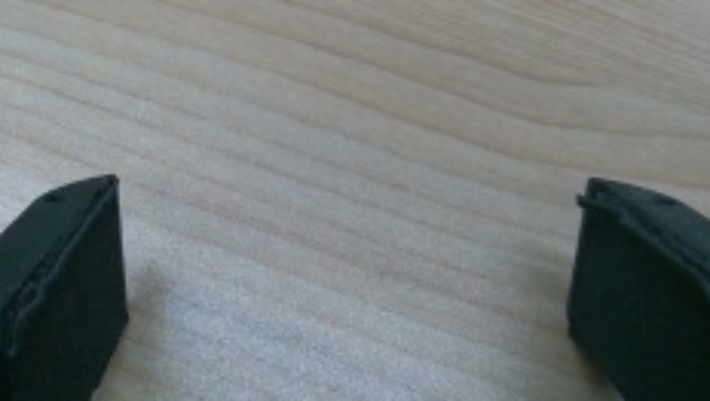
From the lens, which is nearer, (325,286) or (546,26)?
(325,286)

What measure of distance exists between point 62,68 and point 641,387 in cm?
11.0

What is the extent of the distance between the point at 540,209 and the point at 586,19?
0.152ft

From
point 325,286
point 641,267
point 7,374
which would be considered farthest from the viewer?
point 325,286

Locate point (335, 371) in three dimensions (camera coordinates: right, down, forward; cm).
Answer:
(-0.3, 2.6, 10.3)

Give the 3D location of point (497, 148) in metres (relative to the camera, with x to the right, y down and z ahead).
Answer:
(0.025, -0.010, 0.123)

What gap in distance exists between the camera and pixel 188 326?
10.4 centimetres

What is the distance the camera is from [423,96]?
12.7cm

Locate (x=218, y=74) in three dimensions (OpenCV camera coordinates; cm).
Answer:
(-2.6, -2.4, 12.6)

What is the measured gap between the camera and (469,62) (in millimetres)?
132

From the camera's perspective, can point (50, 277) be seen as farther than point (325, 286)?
No

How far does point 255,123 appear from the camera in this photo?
0.398 ft

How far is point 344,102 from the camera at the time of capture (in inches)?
4.93

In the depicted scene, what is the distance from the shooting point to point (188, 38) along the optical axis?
0.424 feet

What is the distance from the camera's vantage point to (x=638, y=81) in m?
0.133

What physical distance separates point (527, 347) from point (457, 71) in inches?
2.11

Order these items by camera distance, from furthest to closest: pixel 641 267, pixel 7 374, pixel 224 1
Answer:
pixel 224 1, pixel 641 267, pixel 7 374

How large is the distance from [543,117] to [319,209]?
4.6 centimetres

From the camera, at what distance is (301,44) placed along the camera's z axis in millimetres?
131

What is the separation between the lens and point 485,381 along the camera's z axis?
0.344ft

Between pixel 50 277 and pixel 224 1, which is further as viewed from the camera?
pixel 224 1

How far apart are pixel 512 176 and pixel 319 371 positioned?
49mm

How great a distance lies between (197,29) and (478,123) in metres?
0.058
